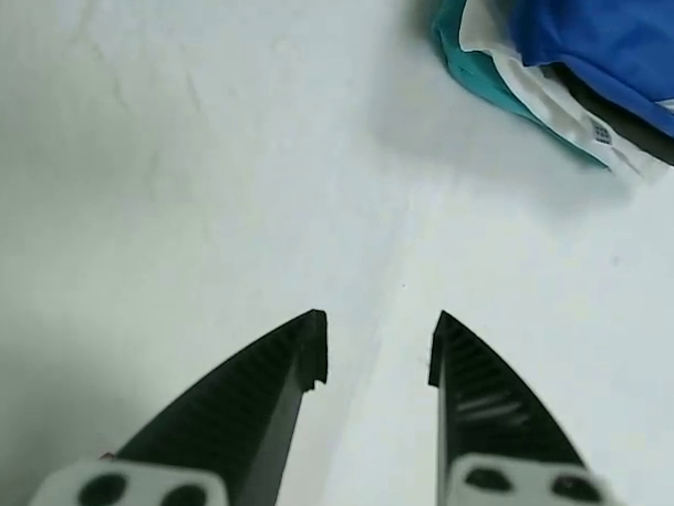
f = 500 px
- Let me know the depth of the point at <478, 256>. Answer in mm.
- Approx. 285 millimetres.
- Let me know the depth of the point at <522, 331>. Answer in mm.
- Approx. 291 millimetres.
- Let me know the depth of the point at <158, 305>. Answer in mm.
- Approx. 240 millimetres.
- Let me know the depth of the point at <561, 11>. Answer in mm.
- Approx. 204 millimetres.
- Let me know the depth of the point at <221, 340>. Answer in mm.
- Approx. 247 millimetres.
